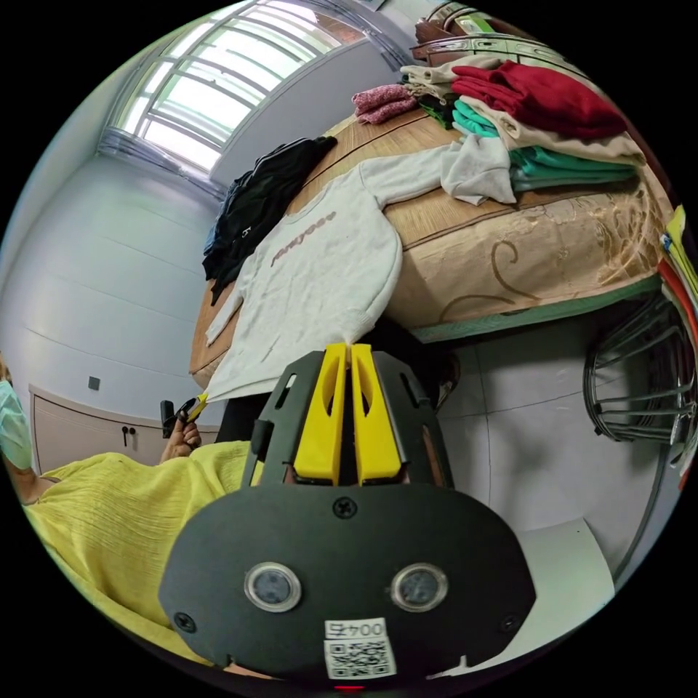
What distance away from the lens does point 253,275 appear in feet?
2.533

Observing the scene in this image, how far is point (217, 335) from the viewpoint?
0.939 metres

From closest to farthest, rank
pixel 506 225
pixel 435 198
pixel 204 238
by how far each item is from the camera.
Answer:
pixel 506 225, pixel 435 198, pixel 204 238

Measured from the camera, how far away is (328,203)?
567 mm

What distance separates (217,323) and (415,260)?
1.065 metres

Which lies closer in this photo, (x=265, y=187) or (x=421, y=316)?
(x=421, y=316)

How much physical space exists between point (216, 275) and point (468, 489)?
6.344 feet

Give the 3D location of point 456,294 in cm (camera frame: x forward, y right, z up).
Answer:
(32.5, 19.2, 11.0)

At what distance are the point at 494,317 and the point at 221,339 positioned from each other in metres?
1.090

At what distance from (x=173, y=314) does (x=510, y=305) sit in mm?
2600

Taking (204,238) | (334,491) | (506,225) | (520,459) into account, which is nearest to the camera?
(334,491)

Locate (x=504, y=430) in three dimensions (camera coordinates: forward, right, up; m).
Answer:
(0.601, 0.586, -0.285)

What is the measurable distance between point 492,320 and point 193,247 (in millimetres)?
2943

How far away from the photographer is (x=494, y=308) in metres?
0.326

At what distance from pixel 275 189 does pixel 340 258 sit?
2.565 feet

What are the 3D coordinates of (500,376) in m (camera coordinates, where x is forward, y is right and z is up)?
(0.663, 0.590, -0.085)

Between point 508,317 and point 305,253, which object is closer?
point 508,317

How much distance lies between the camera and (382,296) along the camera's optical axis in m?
0.317

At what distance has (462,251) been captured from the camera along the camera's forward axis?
0.280 metres

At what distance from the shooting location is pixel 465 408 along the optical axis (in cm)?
72.2

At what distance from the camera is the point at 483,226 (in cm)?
25.4

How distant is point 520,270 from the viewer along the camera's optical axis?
0.807 ft

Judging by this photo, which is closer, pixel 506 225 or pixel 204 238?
pixel 506 225
